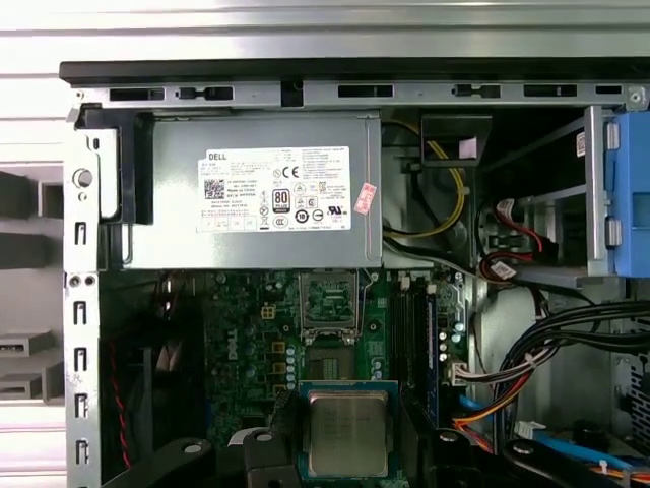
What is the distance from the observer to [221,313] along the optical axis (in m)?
0.347

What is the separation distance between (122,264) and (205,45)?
0.251 metres

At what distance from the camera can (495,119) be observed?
0.224m

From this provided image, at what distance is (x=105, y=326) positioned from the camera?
0.646ft

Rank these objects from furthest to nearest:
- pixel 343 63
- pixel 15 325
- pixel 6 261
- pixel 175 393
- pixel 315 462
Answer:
pixel 15 325
pixel 6 261
pixel 175 393
pixel 343 63
pixel 315 462

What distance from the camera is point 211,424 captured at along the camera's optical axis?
346 mm

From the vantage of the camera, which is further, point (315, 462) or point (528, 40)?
point (528, 40)

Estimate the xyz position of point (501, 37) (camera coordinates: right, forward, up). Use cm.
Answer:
(16.1, 36.5, 19.4)

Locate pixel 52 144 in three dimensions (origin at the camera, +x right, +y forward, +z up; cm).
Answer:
(-25.0, 36.3, 9.5)

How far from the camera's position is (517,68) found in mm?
193

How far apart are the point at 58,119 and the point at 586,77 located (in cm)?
41.1

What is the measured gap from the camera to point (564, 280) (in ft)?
0.735

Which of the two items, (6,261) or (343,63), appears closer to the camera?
(343,63)

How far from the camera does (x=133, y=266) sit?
0.205 m

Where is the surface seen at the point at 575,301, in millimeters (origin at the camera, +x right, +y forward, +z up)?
(188, 299, -39)

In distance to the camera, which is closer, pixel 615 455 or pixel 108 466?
pixel 108 466

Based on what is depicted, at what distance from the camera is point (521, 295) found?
36.1cm

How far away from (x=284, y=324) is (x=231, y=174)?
0.176 metres

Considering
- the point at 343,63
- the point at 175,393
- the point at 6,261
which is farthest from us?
the point at 6,261

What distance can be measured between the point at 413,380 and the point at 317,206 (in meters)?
0.209

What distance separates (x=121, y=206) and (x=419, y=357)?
0.257 m

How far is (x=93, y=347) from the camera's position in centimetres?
19.0

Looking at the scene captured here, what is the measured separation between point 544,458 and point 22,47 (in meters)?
0.485
